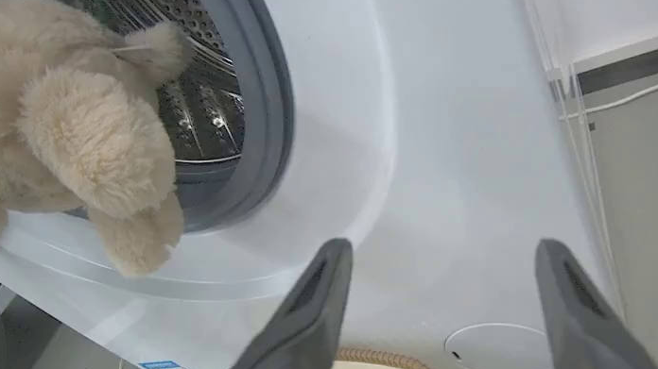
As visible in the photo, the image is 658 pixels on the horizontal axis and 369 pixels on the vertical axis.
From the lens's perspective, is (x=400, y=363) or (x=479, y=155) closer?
(x=479, y=155)

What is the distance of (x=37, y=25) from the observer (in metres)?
0.279

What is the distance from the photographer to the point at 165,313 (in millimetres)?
522

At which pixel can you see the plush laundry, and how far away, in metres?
[18,109], 0.266 metres

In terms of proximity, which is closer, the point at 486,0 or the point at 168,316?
the point at 486,0

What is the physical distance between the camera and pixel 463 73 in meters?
0.236

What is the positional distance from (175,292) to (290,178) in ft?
0.713

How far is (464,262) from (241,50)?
0.676ft

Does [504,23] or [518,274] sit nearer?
[504,23]

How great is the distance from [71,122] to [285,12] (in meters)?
0.119

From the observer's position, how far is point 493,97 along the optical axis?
0.784ft

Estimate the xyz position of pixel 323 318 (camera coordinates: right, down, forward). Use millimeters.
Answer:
(-1, 25, 86)

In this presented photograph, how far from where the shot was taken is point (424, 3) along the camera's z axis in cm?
21.9

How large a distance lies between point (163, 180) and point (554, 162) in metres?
0.213

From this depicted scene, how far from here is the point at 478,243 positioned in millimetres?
317

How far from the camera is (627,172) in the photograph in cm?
59.6

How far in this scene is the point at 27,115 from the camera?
26.3cm

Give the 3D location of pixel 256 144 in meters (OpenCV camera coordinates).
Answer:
(-0.048, -0.026, 0.336)
